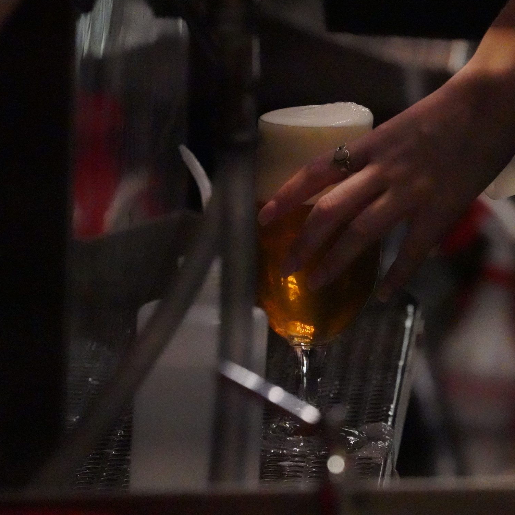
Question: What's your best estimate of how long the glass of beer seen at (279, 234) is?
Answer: 7 inches

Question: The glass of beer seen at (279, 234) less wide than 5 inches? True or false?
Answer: True

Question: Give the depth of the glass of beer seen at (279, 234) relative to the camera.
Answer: 35 inches

